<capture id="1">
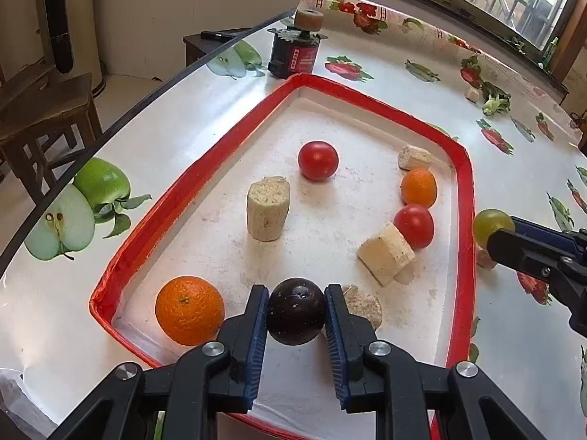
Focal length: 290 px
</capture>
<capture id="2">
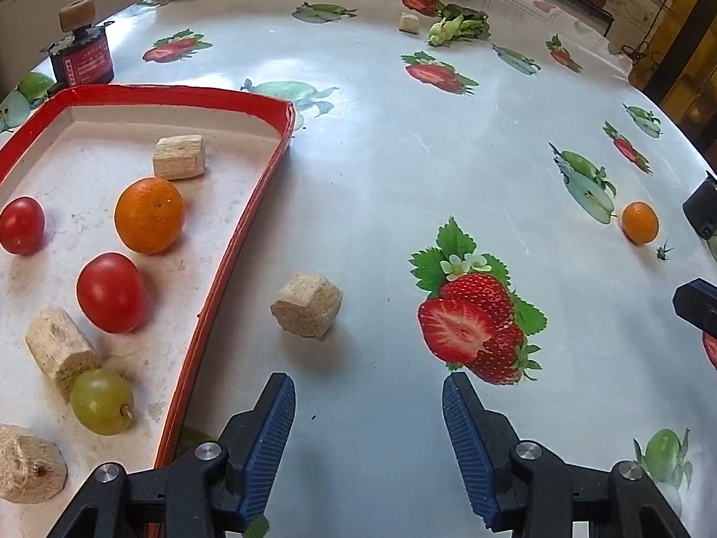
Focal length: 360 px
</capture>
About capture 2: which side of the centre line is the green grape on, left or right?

left

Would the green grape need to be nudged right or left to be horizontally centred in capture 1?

left

